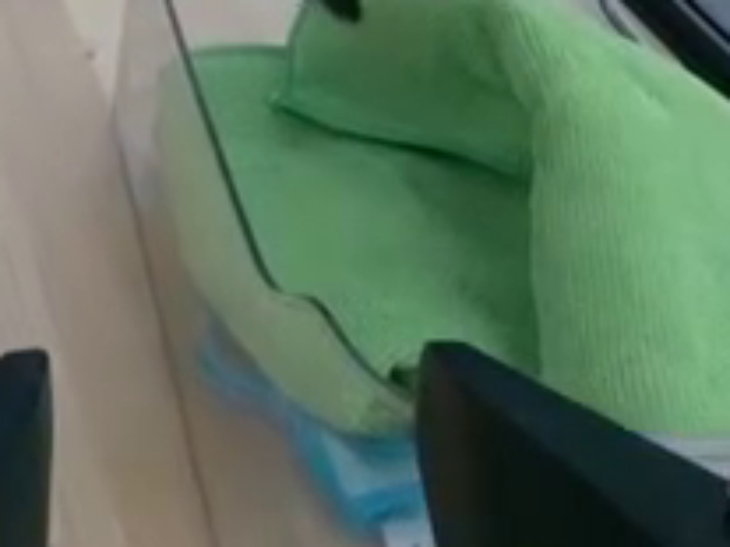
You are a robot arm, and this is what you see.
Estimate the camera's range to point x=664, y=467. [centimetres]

8.5 cm.

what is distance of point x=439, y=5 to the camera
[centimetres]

33.9 cm.

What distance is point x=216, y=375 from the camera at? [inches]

13.3 in.

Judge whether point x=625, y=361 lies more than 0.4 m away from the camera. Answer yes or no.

No.

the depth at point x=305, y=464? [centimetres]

32.7 cm.

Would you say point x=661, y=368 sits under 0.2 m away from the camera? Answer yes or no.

No.

